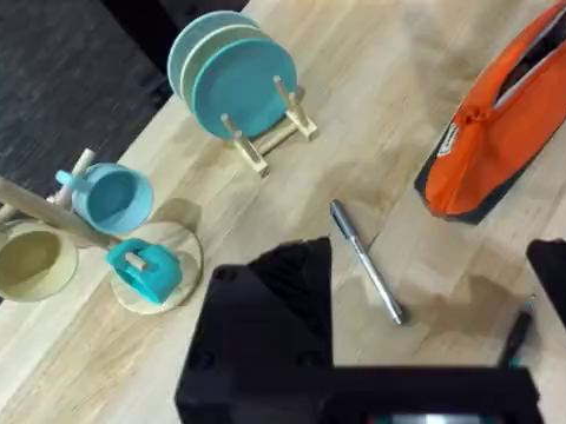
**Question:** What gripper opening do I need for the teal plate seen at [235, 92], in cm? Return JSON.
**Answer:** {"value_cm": 11.1}

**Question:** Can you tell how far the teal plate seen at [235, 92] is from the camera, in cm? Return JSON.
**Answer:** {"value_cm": 43.2}

